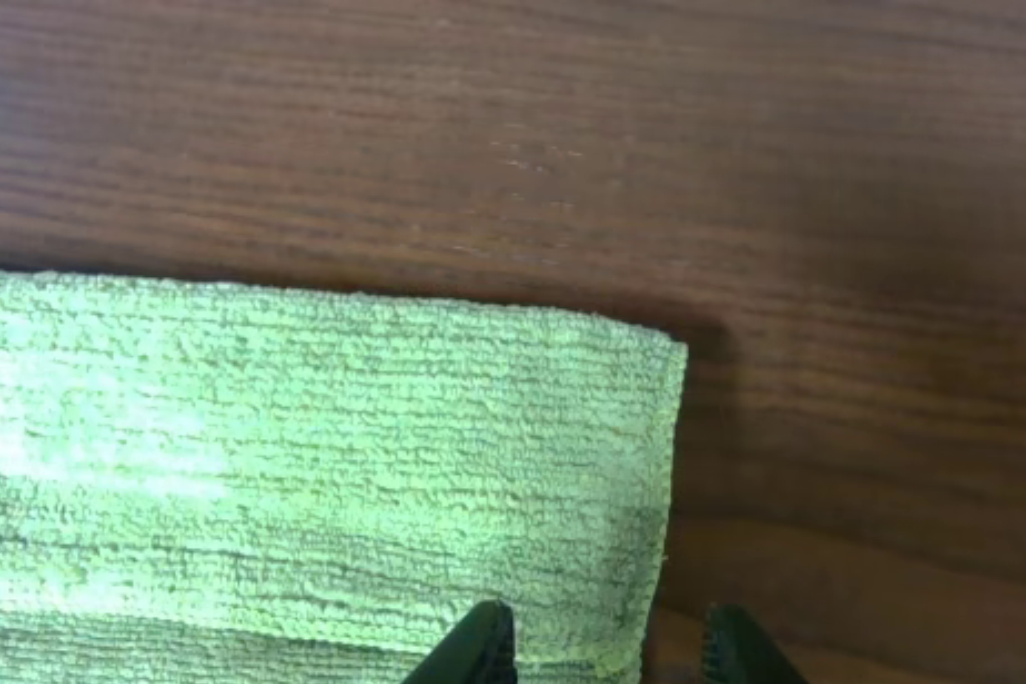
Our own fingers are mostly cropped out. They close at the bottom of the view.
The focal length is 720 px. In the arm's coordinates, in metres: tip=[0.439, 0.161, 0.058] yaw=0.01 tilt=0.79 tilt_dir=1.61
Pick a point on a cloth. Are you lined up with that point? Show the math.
Cloth: at (240, 474)
Where the gripper would land if it went straight down: (611, 663)
Error right in the image ~ -0.072 m
Error up in the image ~ 0.034 m
Image right, in the arm's axes = (cos(yaw), sin(yaw)) = (cos(0.01), sin(0.01)) = (1.000, 0.010)
Image up, in the arm's axes = (-sin(yaw), cos(yaw)) = (-0.010, 1.000)
Move = error right * image right + error up * image up = -0.072 * (1.000, 0.010) + 0.034 * (-0.010, 1.000) = (-0.072, 0.033) m
Target = tip + move = (0.439, 0.161) + (-0.072, 0.033) = (0.367, 0.194) m
Length of the move = sqrt((-0.072)**2 + 0.033**2) = 0.079 m
Lined up (within 0.02 m)? 0.079 >= 0.02, so no
